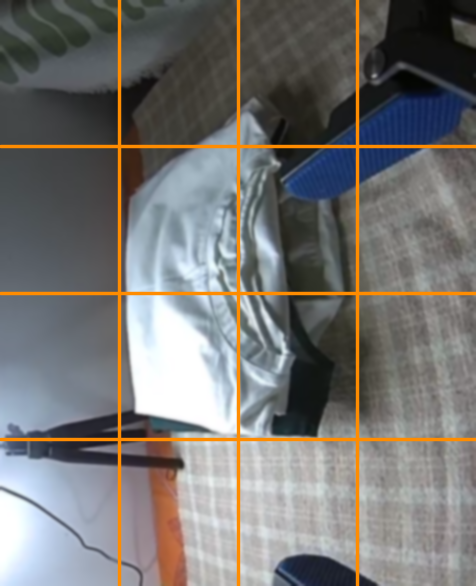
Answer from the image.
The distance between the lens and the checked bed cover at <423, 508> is 25.6 cm.
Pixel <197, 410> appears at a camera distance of 34.2 cm.
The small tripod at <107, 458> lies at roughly 44.3 cm from the camera.
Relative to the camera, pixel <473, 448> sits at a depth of 23.7 cm.
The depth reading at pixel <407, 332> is 29.0 cm.
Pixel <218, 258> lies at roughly 36.6 cm from the camera.
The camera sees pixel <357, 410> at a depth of 31.3 cm.
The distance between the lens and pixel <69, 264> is 58.5 cm.
